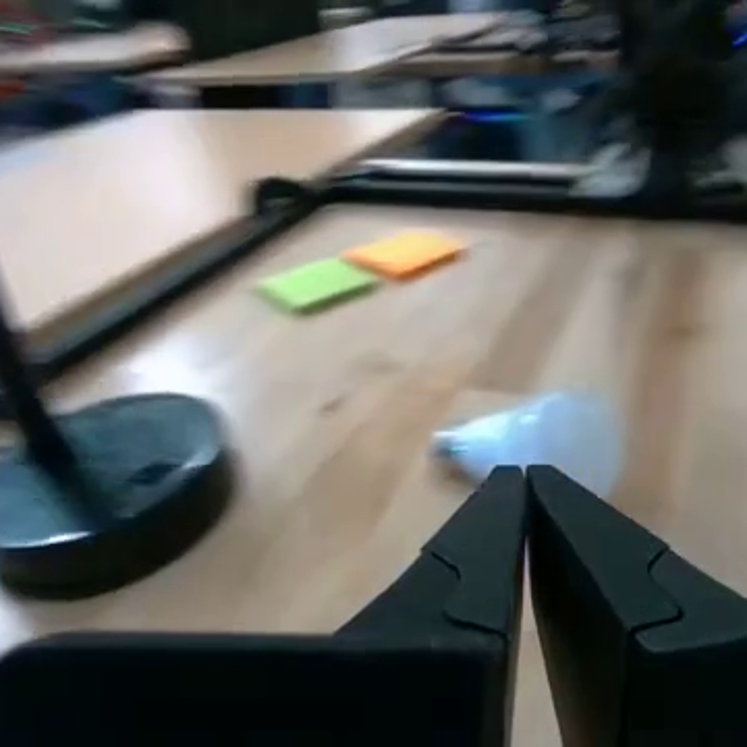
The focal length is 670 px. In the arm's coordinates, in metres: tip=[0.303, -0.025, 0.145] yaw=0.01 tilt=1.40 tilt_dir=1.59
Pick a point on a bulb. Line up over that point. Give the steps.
Bulb: pixel (528, 438)
Going straight down, the gripper lands: below the picture
Offset right in the picture: about 0.011 m
Offset up in the picture: about 0.207 m
Picture right, in the arm's axes = (cos(yaw), sin(yaw)) = (cos(0.01), sin(0.01)) = (1.000, 0.010)
Picture up, in the arm's axes = (-sin(yaw), cos(yaw)) = (-0.010, 1.000)
Move = offset right * picture right + offset up * picture up = 0.011 * (1.000, 0.010) + 0.207 * (-0.010, 1.000) = (0.009, 0.207) m
Target = tip + move = (0.303, -0.025) + (0.009, 0.207) = (0.312, 0.182) m
Distance to move = sqrt(0.009^2 + 0.207^2) = 0.207 m
Lined up already (within 0.02 m)? 0.207 >= 0.02, so no
